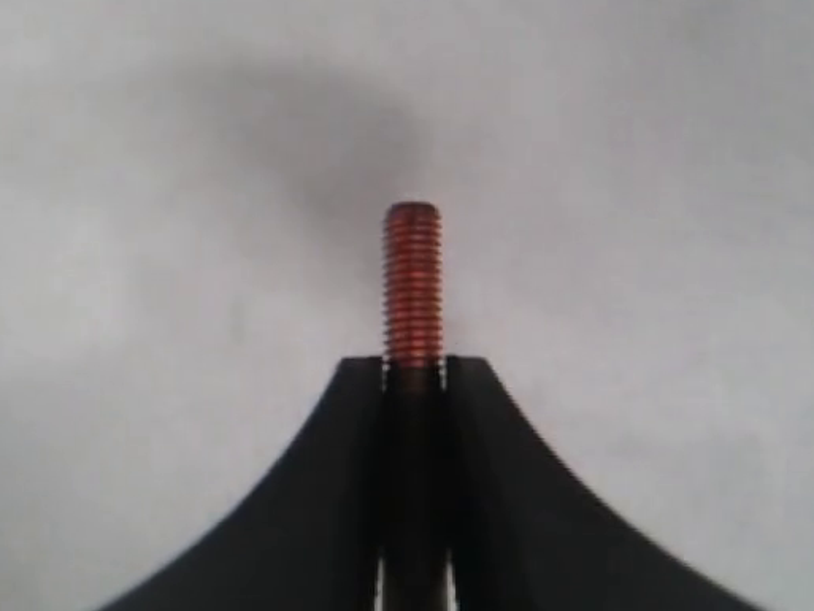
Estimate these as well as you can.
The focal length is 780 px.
How long is the orange bolt from one end to the other, in centimetres? Digits only. Answer: 2.3
Estimate the distance from the camera to the orange bolt. I need it in centimetres. Digits only. Answer: 10.8
